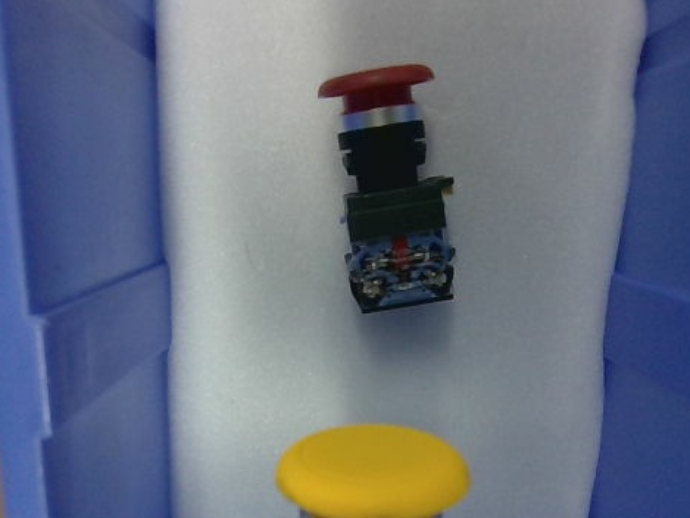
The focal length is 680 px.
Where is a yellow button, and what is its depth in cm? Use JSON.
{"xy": [370, 474], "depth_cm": 13.5}
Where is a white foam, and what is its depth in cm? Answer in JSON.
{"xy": [490, 368], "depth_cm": 26.8}
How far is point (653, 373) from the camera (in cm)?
22.7
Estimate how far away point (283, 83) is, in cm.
24.8
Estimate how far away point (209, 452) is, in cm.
27.6
